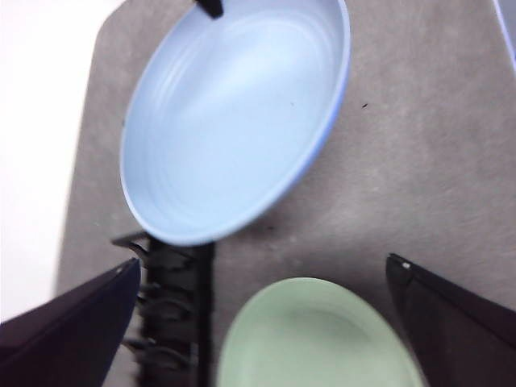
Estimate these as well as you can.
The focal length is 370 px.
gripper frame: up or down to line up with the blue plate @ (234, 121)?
up
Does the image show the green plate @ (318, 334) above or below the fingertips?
below
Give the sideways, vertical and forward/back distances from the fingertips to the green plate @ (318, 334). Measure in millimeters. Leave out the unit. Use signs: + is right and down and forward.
[50, 165, 153]
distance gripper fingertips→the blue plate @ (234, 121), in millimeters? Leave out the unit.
178
